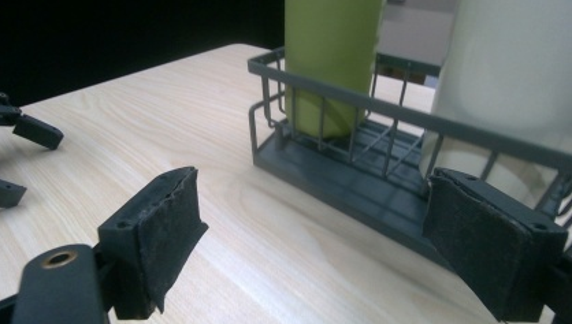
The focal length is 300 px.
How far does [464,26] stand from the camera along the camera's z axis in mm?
149

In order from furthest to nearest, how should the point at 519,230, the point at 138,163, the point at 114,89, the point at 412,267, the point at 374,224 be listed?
the point at 114,89
the point at 138,163
the point at 374,224
the point at 412,267
the point at 519,230

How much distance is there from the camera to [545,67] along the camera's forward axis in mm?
130

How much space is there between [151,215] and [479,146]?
15.9cm

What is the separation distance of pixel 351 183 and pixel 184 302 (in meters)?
0.15

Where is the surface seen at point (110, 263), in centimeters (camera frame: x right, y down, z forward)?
(-3.8, 2.2, 6.4)

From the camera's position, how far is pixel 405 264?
207 millimetres

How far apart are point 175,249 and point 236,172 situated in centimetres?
21.1

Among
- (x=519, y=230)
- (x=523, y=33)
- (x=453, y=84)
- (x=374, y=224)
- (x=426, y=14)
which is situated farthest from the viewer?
(x=426, y=14)

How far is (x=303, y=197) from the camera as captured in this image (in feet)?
0.86

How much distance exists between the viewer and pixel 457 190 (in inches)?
3.23

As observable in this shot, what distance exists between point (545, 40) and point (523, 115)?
3.4 centimetres

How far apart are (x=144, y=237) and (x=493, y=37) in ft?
0.54

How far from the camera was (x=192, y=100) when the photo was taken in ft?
1.39

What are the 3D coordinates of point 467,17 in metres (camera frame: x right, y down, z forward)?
(0.090, -0.072, 0.146)

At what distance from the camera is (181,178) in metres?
0.09

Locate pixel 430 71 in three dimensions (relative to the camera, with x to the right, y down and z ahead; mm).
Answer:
(115, -72, 236)

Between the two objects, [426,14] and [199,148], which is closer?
[199,148]

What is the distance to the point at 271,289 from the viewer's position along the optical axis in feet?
0.63

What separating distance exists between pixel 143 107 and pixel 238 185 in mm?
224

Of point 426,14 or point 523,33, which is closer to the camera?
point 523,33

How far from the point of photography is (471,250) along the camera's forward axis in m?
0.08
